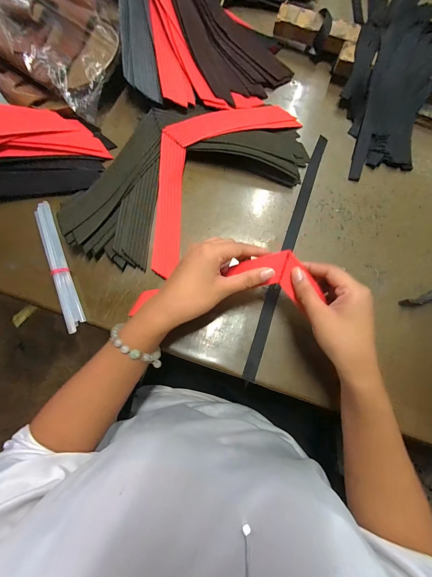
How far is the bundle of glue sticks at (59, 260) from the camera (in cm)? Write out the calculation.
Edges: (39, 203), (77, 329)
True size: about 17.6 cm
Size in the image = sqrt((77 - 39)^2 + (329 - 203)^2) = 132 px
Focal length: about 270 px
Distance from the camera = focal length * true size / size in the image = 270 * 17.6 / 132 = 36.0 cm
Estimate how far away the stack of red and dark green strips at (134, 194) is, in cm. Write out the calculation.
Edges: (64, 240), (289, 113)
True size: about 36.6 cm
Size in the image = sqrt((289 - 64)^2 + (240 - 113)^2) = 258 px
Distance from the camera = focal length * true size / size in the image = 270 * 36.6 / 258 = 38.3 cm
